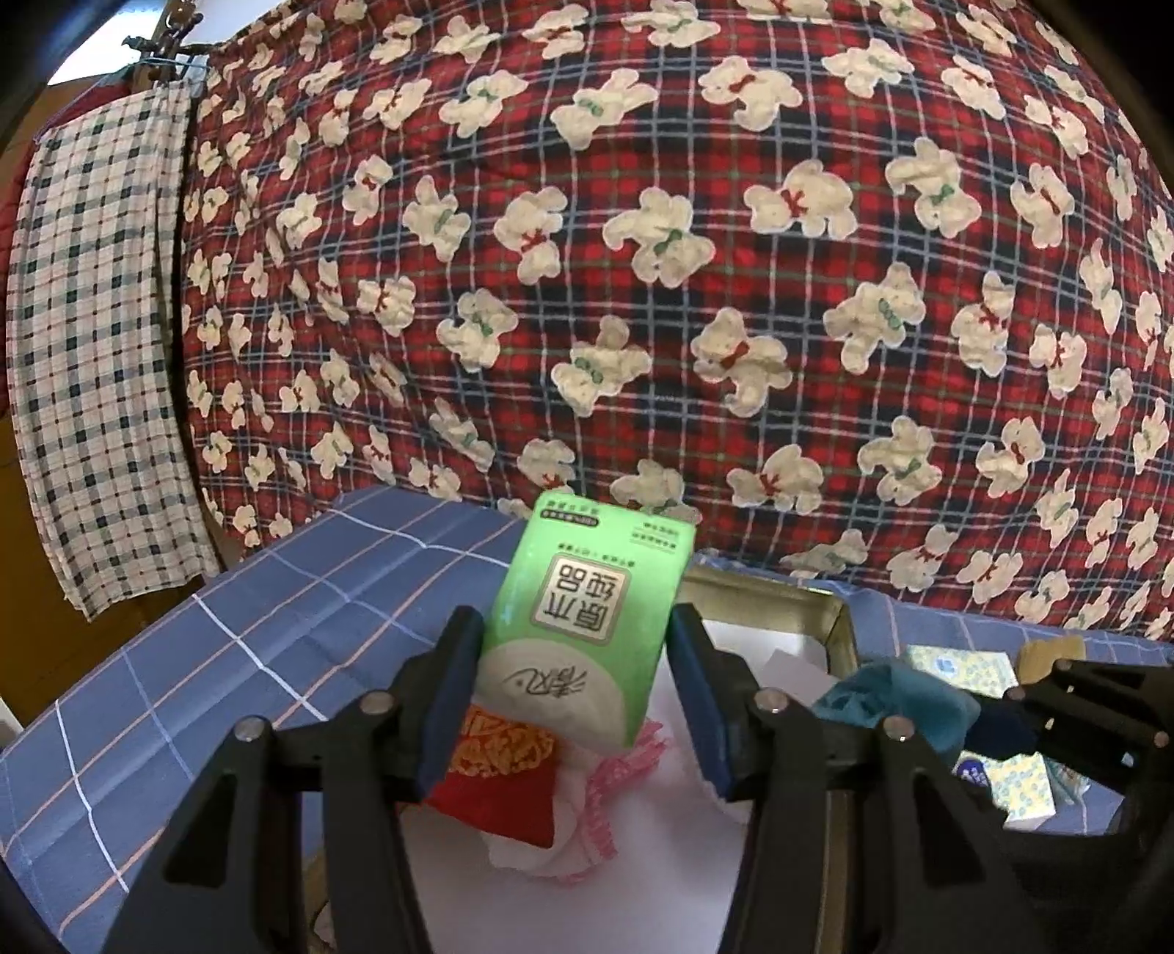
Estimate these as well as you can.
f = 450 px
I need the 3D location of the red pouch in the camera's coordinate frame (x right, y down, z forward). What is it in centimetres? -2.6, 9.7, 13.1
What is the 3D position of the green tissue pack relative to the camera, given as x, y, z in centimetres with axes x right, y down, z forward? 0.1, 3.1, 11.2
